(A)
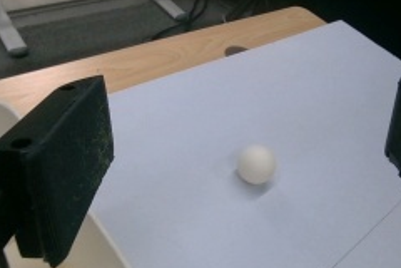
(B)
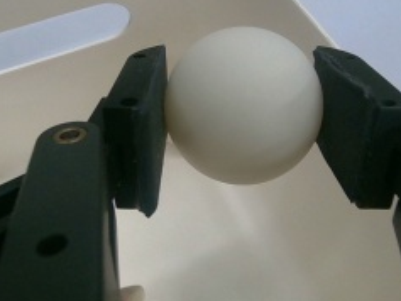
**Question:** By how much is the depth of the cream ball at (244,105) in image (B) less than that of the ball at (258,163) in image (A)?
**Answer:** 26.5 cm

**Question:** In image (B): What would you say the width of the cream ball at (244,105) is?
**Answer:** Around 4.4 cm

